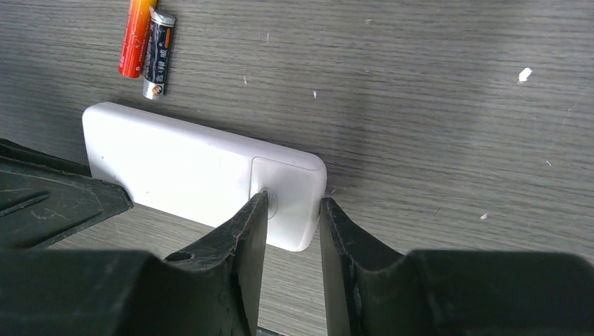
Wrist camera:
For this image, is the camera closer to pixel column 178, row 98 or not, when compared with pixel column 496, row 169? Return JSON.
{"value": false}
For this image, is the camera closer to pixel column 549, row 162 or not, when compared with pixel column 31, row 207? Return JSON.
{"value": true}
Quick one: depth of pixel column 278, row 134? Use cm. Return JSON.
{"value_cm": 15.2}
How far are pixel column 496, row 169 and pixel column 178, row 98 from each other? Use cm. Return JSON.
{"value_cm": 15.7}
Any idea how far pixel column 128, row 139 is from pixel column 31, row 207? Use cm. Return JSON.
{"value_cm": 5.7}
Using depth, how far is pixel column 549, row 162 from pixel column 187, row 202? Use cm. Return JSON.
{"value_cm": 16.9}
What's the camera depth reading for pixel column 128, row 139? Use cm. Return JSON.
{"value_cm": 15.9}
